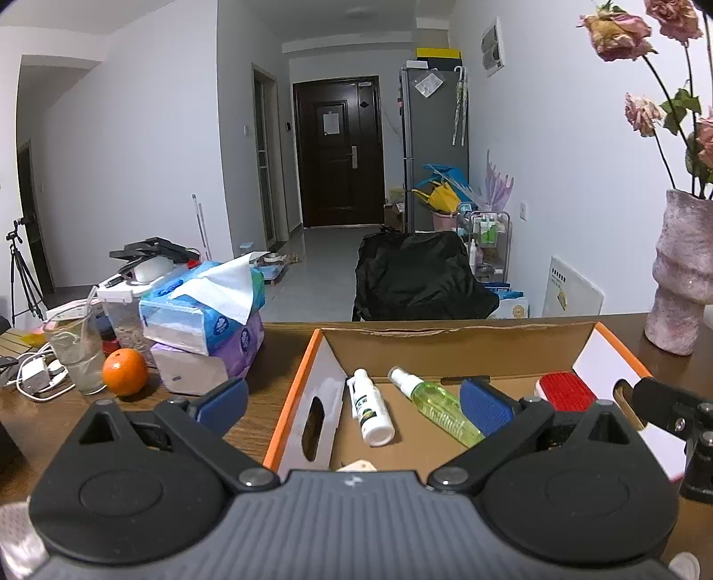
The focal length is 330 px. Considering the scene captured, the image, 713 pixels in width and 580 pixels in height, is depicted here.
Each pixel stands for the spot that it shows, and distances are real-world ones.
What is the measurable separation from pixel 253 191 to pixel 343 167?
5.575 feet

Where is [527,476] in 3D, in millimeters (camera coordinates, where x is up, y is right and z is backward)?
(-36, 35, -54)

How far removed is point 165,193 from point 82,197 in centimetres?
114.7

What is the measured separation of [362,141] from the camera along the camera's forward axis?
4160 mm

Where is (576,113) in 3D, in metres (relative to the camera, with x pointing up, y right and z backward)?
(0.693, 0.834, -0.908)

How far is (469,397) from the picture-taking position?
127 millimetres

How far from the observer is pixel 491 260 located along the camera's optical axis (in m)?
1.85

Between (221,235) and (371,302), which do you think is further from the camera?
(221,235)

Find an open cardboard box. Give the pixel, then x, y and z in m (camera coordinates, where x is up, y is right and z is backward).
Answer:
(454, 341), at (-0.047, 0.105, -0.343)

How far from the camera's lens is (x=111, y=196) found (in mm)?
2381

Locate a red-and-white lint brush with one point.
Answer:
(566, 390)

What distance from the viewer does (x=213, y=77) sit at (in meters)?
2.01

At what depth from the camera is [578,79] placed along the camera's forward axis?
2.690ft

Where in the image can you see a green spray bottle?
[439,408]

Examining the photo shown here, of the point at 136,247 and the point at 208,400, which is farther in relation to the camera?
the point at 136,247

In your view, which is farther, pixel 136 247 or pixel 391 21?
pixel 391 21

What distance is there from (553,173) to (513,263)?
66.2 cm

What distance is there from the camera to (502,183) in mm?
1841

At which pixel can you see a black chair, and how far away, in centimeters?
(419, 276), 143.2 centimeters

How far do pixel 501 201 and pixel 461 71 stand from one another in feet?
4.53

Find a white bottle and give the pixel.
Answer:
(370, 412)

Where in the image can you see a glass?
(76, 357)

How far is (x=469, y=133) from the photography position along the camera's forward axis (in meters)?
2.48
